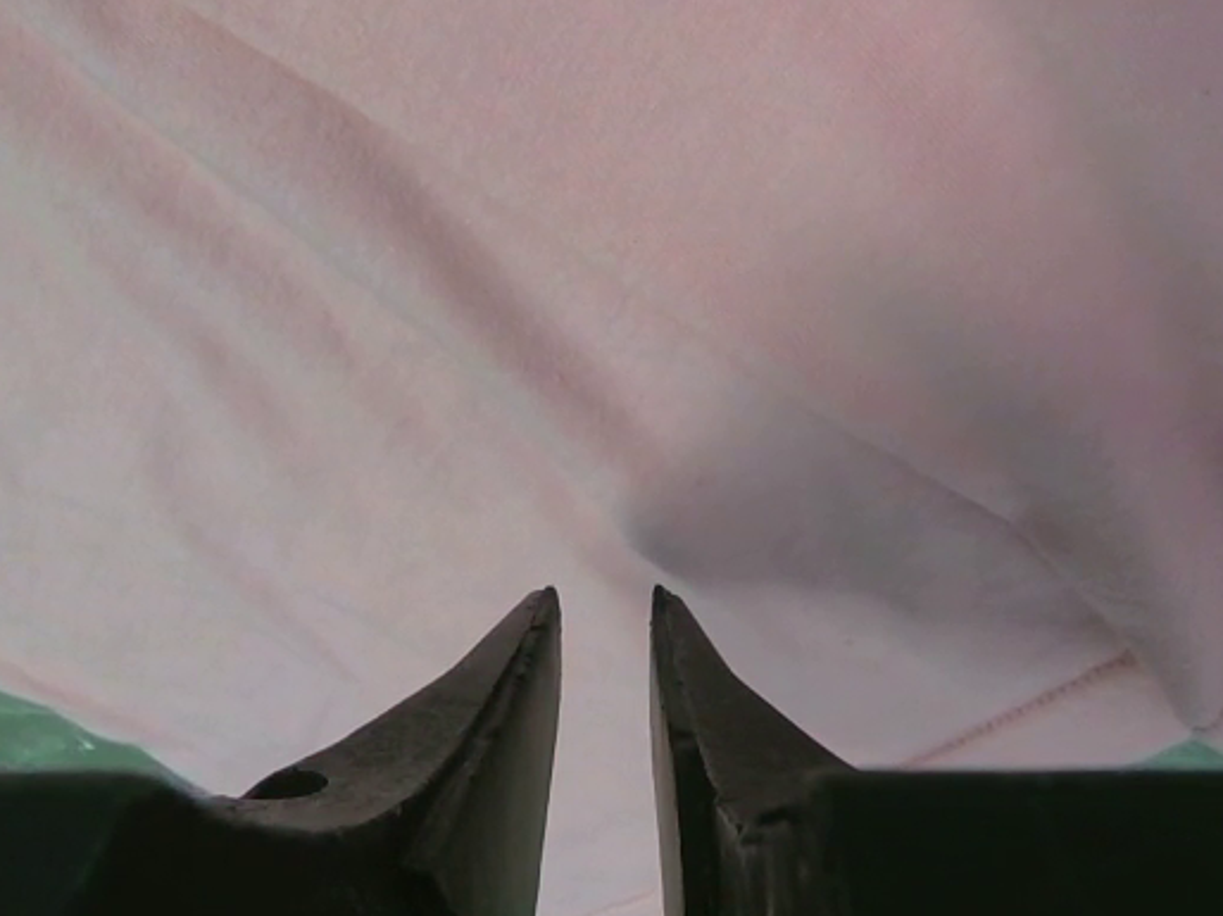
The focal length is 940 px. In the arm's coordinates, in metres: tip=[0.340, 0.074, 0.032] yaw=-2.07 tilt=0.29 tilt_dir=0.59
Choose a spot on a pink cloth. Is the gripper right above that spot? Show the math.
Pink cloth: at (893, 296)
Where the gripper would land: (634, 532)
Gap right in the image ~ 0.035 m
Gap up in the image ~ 0.052 m
Image right, in the arm's axes = (cos(yaw), sin(yaw)) = (cos(-2.07), sin(-2.07)) = (-0.479, -0.878)
Image up, in the arm's axes = (-sin(yaw), cos(yaw)) = (0.878, -0.479)
Move = gap right * image right + gap up * image up = 0.035 * (-0.479, -0.878) + 0.052 * (0.878, -0.479) = (0.029, -0.056) m
Goal = tip + move = (0.340, 0.074) + (0.029, -0.056) = (0.369, 0.018) m
Length of the move = sqrt(0.029**2 + (-0.056)**2) = 0.063 m
Lined up (within 0.02 m)? 0.063 >= 0.02, so no
